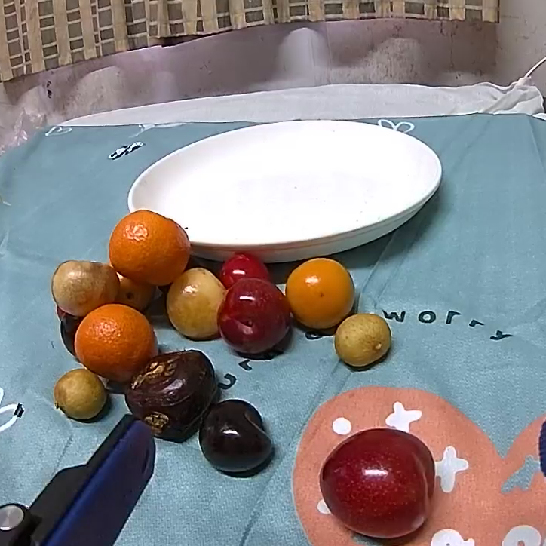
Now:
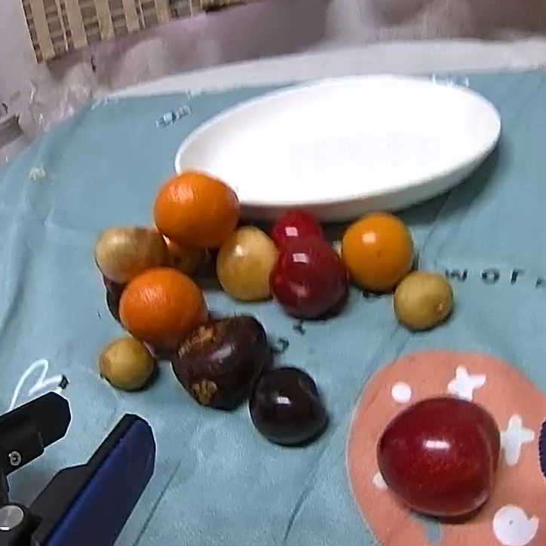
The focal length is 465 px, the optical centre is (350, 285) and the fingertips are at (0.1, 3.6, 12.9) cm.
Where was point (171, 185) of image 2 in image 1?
[126, 222]
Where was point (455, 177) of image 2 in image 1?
[396, 221]
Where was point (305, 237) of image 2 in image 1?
[252, 278]
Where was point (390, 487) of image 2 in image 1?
[332, 512]
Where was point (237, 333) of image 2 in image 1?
[187, 368]
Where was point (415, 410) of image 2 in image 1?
[354, 441]
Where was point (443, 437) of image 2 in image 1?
[381, 465]
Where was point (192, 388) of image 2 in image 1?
[145, 419]
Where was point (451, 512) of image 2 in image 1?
[391, 535]
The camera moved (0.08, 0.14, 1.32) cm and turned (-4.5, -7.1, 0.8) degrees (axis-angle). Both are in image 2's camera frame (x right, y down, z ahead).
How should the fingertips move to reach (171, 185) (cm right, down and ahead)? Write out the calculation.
Match in image 1: (126, 222)
Lens distortion: too large to triangulate
Depth ≈ 22.8 cm
Right of the camera ≈ -9.4 cm
Down from the camera ≈ -5.3 cm
From the fingertips = (right, down, depth) - fingertips = (-9.4, -5.3, 22.8) - (0.1, 3.6, 12.9) = (-9.5, -8.9, 9.9) cm
Would the fingertips close on that exact spot? no
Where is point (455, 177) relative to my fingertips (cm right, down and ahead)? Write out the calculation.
Match in image 1: (396, 221)
Lens distortion: small
Corrected for the turn = (396, 221) rotated by (4.5, 7.1, -0.8) degrees = (455, 180)
Disparity in y = 180 - 177 = 3 px, too small to triangulate
Depth ≈ 27.6 cm
Right of the camera ≈ 6.5 cm
Down from the camera ≈ -6.6 cm
From the fingertips = (right, down, depth) - fingertips = (6.5, -6.6, 27.6) - (0.1, 3.6, 12.9) = (6.4, -10.2, 14.7) cm
Would the fingertips close on that exact spot? no
